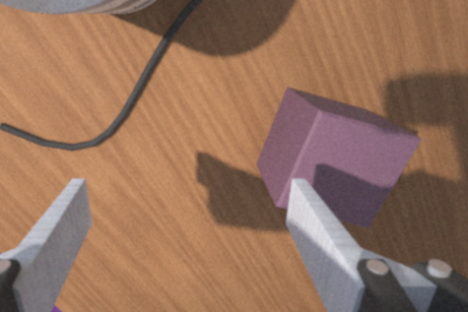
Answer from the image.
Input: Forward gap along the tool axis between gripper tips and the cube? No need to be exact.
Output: 0.04 m.
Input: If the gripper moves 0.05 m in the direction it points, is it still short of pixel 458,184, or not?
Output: Yep.
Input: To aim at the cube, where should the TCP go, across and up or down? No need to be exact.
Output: Right by 0.07 m, up by 0.00 m.
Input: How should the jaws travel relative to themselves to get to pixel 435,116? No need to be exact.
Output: Right by 0.16 m, up by 0.01 m, forward by 0.10 m.
